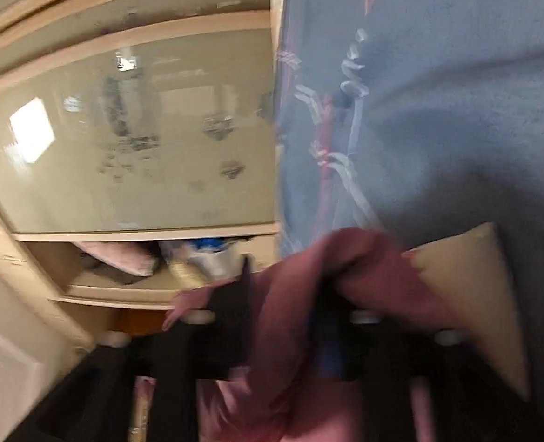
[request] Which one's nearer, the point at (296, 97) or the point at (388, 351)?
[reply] point at (388, 351)
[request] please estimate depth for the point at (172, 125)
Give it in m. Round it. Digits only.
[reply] 0.82
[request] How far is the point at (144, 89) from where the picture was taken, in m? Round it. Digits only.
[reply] 0.72
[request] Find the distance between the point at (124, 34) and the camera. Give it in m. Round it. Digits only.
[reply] 0.59
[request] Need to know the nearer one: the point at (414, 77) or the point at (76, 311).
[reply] point at (414, 77)
